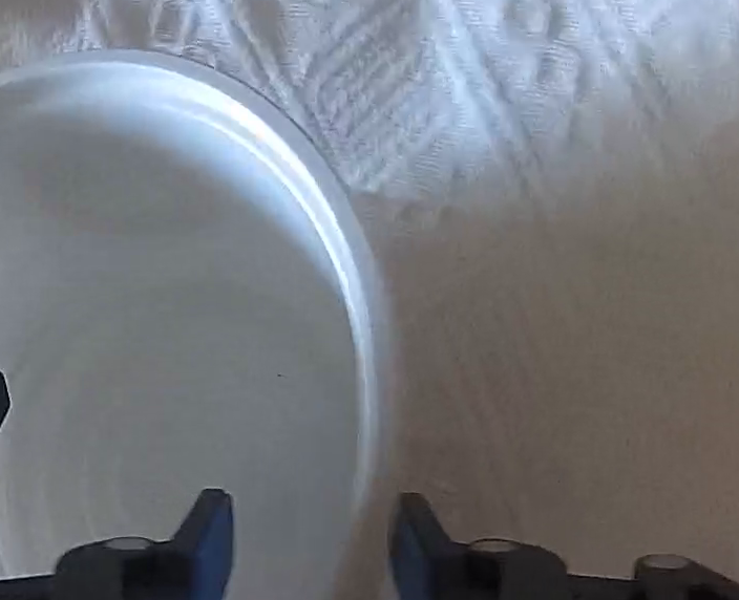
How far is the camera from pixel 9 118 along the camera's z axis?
5.24 inches

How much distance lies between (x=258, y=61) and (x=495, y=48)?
61mm

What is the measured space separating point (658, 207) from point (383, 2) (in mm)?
84

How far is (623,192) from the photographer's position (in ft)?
0.581

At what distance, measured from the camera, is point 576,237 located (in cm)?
18.1

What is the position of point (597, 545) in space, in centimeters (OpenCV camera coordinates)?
(5.2, 5.4, 16.5)

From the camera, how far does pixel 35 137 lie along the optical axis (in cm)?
13.5

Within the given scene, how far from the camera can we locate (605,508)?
0.167 meters

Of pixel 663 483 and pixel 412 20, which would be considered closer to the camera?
pixel 663 483

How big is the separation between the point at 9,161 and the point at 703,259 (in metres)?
0.151

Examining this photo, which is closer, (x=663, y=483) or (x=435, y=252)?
(x=663, y=483)

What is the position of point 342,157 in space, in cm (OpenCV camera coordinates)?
(-0.7, -3.7, 20.1)

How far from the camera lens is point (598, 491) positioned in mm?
168

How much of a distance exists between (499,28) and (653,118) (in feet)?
0.141

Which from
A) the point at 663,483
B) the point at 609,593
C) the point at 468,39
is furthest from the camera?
the point at 468,39

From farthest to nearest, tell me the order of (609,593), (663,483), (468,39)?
(468,39) → (663,483) → (609,593)

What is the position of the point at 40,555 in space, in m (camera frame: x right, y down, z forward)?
(-0.074, 0.058, 0.161)

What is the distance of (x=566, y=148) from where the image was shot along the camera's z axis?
7.13 inches

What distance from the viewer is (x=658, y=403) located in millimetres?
169

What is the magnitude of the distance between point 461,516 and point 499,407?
0.026 metres

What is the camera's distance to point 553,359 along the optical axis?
7.01 inches

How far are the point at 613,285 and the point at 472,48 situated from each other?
0.067 meters
